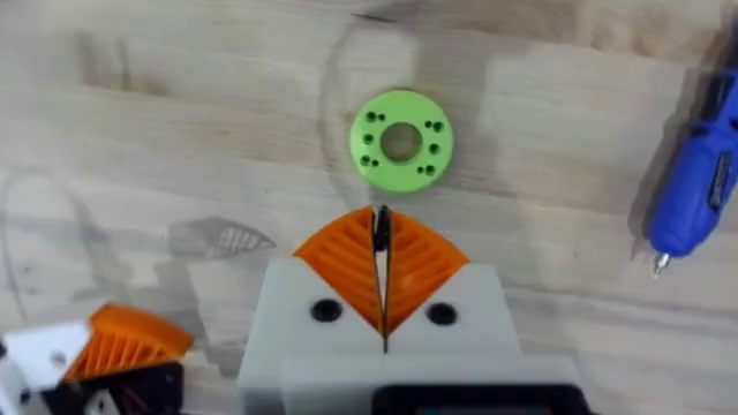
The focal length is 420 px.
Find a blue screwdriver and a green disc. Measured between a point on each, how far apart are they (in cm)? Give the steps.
Blue screwdriver: pixel (698, 173), depth ~ 34.3 cm
Green disc: pixel (401, 141), depth ~ 37.9 cm
Offset across the image ~ 24.1 cm
Depth offset = 37.9 - 34.3 = 3.6 cm
Straight-line distance = sqrt(offset across the image**2 + depth offset**2) = sqrt(24.1**2 + 3.6**2) = 24.4 cm
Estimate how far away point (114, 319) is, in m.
0.250
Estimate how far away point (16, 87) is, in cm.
37.9
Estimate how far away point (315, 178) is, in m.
0.395
